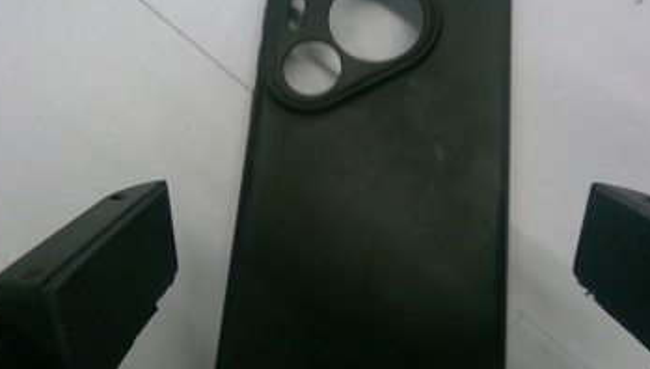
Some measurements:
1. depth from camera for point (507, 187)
Approx. 0.12 m
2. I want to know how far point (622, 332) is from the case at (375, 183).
Approx. 0.08 m
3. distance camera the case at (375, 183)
Approx. 0.12 m
